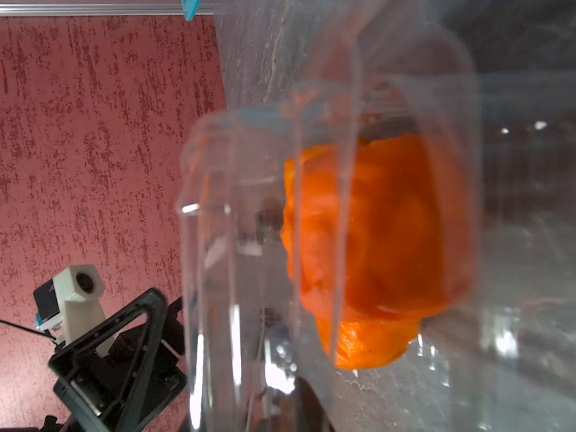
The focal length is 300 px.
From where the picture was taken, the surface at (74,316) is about 0.233 m away.
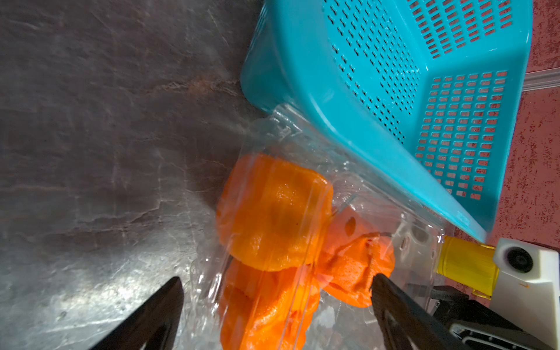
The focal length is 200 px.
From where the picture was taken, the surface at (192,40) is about 0.122 m away.
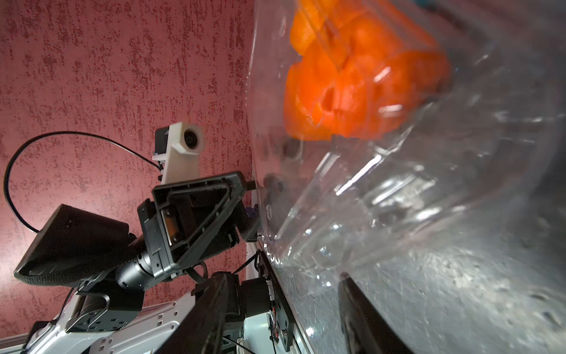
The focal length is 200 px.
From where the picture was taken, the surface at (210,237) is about 0.169 m away.
